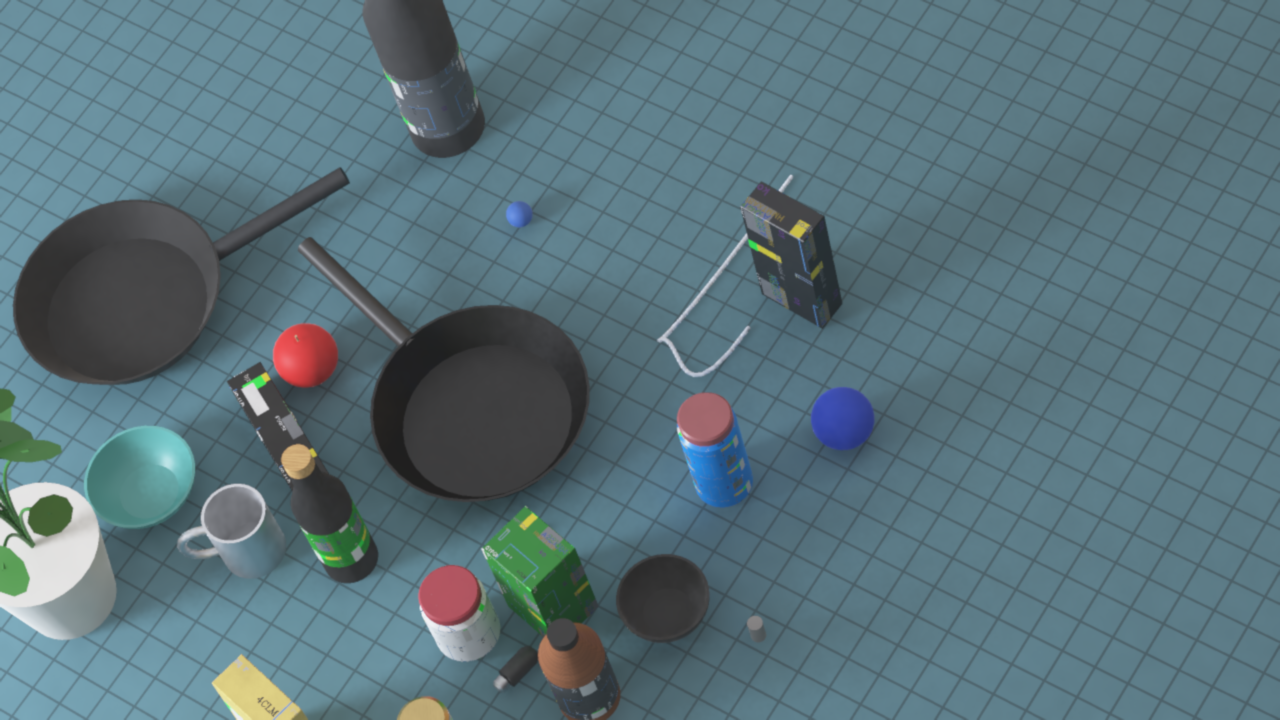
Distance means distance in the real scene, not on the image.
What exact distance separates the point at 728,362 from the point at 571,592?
34.2 centimetres

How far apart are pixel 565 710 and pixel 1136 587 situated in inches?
23.30

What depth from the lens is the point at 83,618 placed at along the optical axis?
3306mm

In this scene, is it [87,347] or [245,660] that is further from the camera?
[87,347]

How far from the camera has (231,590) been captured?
3.344 metres

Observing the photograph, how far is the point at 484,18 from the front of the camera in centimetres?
366.4

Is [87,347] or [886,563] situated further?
[87,347]

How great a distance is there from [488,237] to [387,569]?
0.416 metres

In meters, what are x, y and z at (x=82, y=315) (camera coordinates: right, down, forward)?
(-0.630, -0.050, 3.544)

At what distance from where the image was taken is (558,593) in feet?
10.425

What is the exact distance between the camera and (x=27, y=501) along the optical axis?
3287 millimetres

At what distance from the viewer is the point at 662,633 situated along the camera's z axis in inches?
127.31

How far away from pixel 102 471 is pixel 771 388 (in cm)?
73.3

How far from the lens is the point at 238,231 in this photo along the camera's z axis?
350.9cm

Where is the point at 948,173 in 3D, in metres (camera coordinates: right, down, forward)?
(0.340, -0.205, 3.457)

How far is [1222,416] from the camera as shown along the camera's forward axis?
3.258 m

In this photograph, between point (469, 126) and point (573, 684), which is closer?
point (573, 684)
